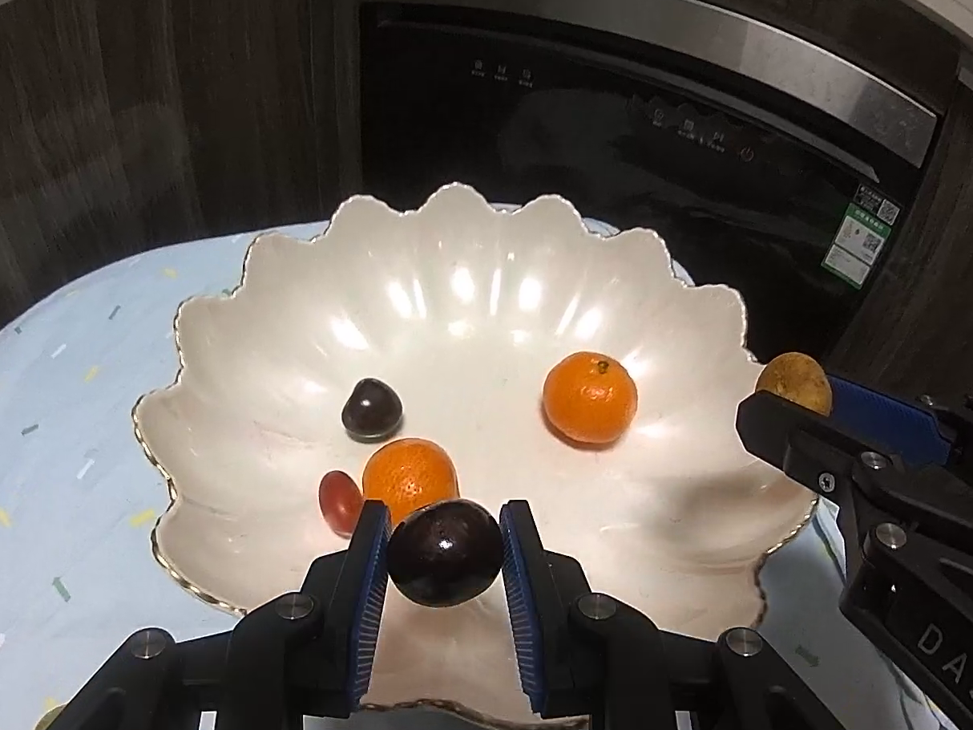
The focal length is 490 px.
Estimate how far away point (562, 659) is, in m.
0.067
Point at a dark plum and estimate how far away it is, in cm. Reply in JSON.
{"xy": [373, 410], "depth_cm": 22.3}
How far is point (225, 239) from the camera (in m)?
0.360
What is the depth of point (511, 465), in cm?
22.8
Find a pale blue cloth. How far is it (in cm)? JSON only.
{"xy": [50, 454], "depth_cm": 21.6}
